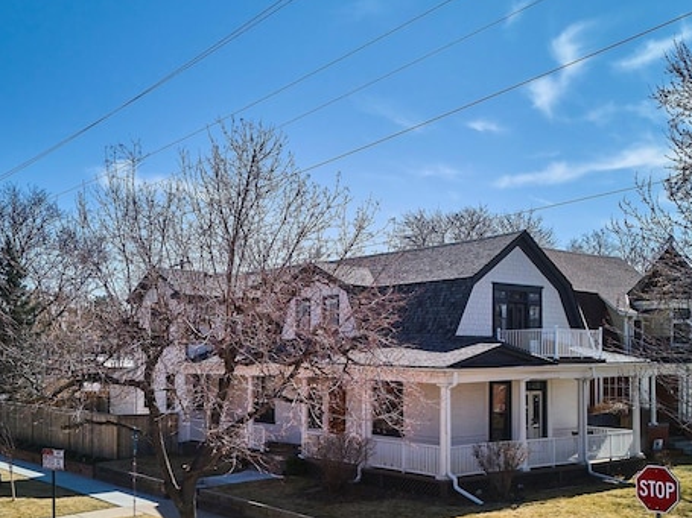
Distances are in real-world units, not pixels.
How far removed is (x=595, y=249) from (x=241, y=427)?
53.7 metres

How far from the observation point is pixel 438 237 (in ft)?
190

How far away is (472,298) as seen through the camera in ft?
69.2

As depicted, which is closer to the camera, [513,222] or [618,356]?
[618,356]

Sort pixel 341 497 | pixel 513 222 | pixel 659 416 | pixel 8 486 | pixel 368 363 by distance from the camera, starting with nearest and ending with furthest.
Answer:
pixel 368 363
pixel 341 497
pixel 8 486
pixel 659 416
pixel 513 222

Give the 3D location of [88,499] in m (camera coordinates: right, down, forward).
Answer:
(-6.83, 6.41, 18.97)

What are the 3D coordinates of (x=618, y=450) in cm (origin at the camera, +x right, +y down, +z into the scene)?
(845, 595, 2141)

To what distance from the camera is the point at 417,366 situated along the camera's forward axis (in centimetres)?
1758

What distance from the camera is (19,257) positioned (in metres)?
33.5

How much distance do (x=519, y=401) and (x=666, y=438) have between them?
9.55 m

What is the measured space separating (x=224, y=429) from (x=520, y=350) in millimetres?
10688

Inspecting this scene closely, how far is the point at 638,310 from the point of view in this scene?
28464 millimetres

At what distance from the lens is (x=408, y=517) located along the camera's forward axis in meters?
15.4

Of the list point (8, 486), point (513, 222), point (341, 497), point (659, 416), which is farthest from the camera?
point (513, 222)

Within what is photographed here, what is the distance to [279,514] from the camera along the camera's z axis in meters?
15.5

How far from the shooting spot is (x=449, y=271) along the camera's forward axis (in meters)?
22.1

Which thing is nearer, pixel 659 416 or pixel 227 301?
pixel 227 301

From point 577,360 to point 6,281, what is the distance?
25.7 metres

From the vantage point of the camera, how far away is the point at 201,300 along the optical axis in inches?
482

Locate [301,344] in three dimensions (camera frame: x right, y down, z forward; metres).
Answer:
(-0.79, 1.53, 12.67)

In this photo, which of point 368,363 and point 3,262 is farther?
point 3,262

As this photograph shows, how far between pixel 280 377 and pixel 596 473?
1250 cm

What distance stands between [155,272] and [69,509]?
878 cm
